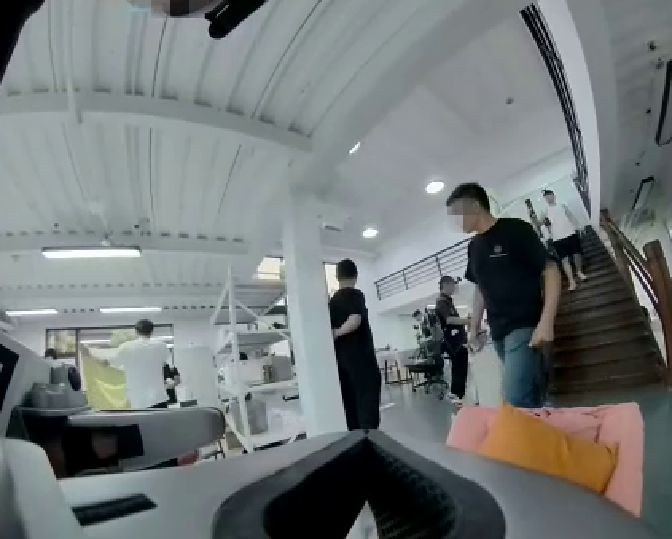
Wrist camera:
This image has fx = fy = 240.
Between the surface at [502, 284] and the surface at [250, 295], the one that comes first in depth is the surface at [502, 284].
From the viewpoint of this photo, the surface at [468, 224] is 3.8 feet away.
The camera depth at the surface at [507, 182] is 19.2 feet.
The surface at [304, 203] appears at a camera distance of 7.0 feet.
The surface at [588, 316] has a depth from the camera of 6.7 feet.
